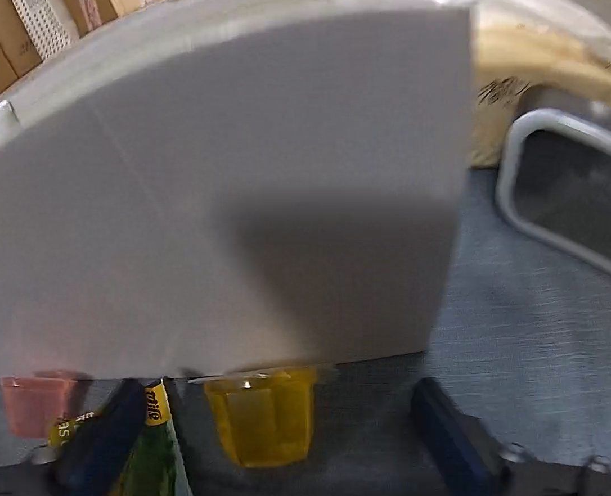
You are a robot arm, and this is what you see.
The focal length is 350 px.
- Please tell me the depth of point (480, 482) as seen from the camera.
- 59 mm.
- Next, the distance between point (195, 258) and point (4, 328).
- 102 mm.
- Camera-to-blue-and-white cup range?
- No blue-and-white cup in view.
- camera to the yellow jelly cup distance pls
- 95 mm.
